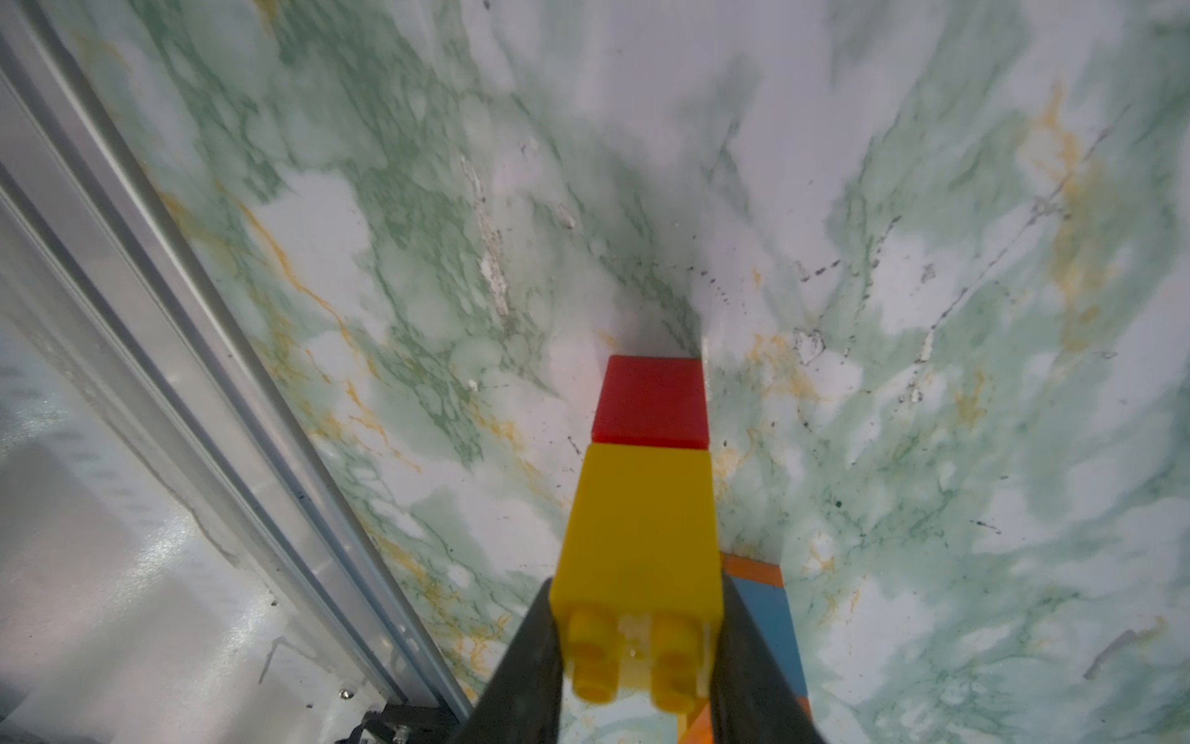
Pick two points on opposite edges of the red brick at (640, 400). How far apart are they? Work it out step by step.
Physical size ≈ 3.1 cm
Opposite edges: (599, 399), (706, 404)
Size in pixels = √((706 − 599)² + (404 − 399)²) = 107 px
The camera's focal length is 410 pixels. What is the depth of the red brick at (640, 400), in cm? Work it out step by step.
Depth = focal length × physical size ÷ size in pixels = 410 × 3.1 ÷ 107 = 11.9 cm
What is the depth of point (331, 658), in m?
0.274
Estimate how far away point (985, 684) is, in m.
0.224
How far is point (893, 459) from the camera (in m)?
0.155
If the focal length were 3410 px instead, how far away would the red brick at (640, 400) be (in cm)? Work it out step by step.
Depth = focal length × physical size ÷ size in pixels = 3410 × 3.1 ÷ 107 = 98.8 cm
